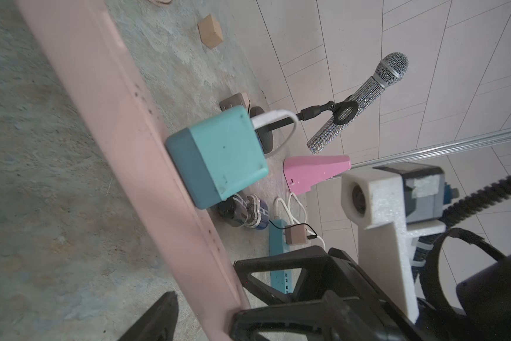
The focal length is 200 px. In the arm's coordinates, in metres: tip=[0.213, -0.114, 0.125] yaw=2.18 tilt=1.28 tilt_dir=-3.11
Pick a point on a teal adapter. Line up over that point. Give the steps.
Teal adapter: at (220, 159)
Where the gripper would land: (115, 295)
Error right in the image ≈ -0.031 m (measured parallel to the ground, though from here the point appears right of the landing spot)
Error up in the image ≈ 0.056 m
Image right, in the arm's axes = (cos(yaw), sin(yaw)) = (cos(2.18), sin(2.18)) = (-0.572, 0.820)
Image up, in the arm's axes = (-sin(yaw), cos(yaw)) = (-0.820, -0.572)
Move = error right × image right + error up × image up = -0.031 × (-0.572, 0.820) + 0.056 × (-0.820, -0.572) = (-0.028, -0.057) m
Target = tip + move = (0.213, -0.114) + (-0.028, -0.057) = (0.185, -0.171) m
Length of the move = √((-0.028)² + (-0.057)²) = 0.064 m
Lined up before moving (within 0.02 m)? 0.064 ≥ 0.02, so no
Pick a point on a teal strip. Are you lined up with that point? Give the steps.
Teal strip: at (277, 240)
Where the gripper would land: (115, 295)
Error right in the image ≈ 0.310 m
Error up in the image ≈ 0.092 m
Image right, in the arm's axes = (cos(yaw), sin(yaw)) = (cos(2.18), sin(2.18)) = (-0.572, 0.820)
Image up, in the arm's axes = (-sin(yaw), cos(yaw)) = (-0.820, -0.572)
Move = error right × image right + error up × image up = 0.310 × (-0.572, 0.820) + 0.092 × (-0.820, -0.572) = (-0.253, 0.202) m
Target = tip + move = (0.213, -0.114) + (-0.253, 0.202) = (-0.040, 0.088) m
Length of the move = √((-0.253)² + 0.202²) = 0.324 m
Lined up (within 0.02 m)? 0.324 ≥ 0.02, so no
